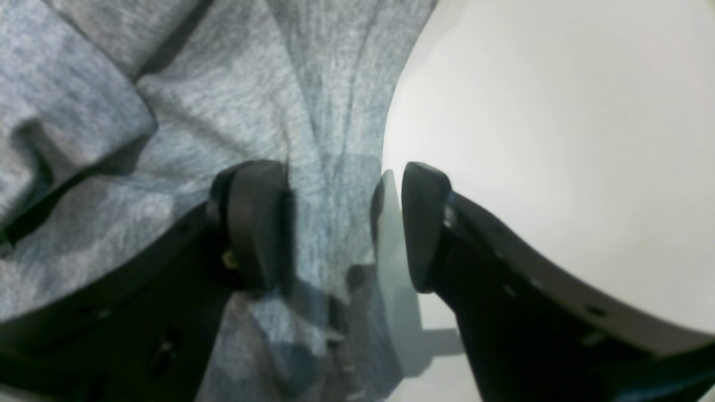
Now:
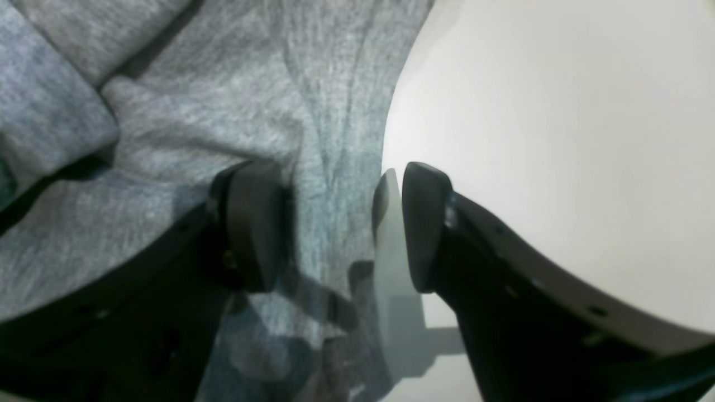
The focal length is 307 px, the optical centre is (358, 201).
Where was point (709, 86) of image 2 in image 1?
[665, 26]
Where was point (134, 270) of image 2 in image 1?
on the gripper
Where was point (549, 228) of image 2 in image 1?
[506, 181]
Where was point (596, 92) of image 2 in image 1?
[546, 36]
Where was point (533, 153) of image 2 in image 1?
[484, 102]
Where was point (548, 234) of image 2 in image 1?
[506, 188]
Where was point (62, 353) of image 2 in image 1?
on the gripper
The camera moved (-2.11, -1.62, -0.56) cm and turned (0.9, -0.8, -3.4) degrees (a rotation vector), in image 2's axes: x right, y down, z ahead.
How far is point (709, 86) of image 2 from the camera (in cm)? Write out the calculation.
Same point in image 1: (665, 26)
Lens distortion: too large to triangulate
Depth by eye: about 15.0 cm
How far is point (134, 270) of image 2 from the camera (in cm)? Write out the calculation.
Same point in image 1: it moves with the camera, so can't triangulate
Depth by eye: about 6.3 cm
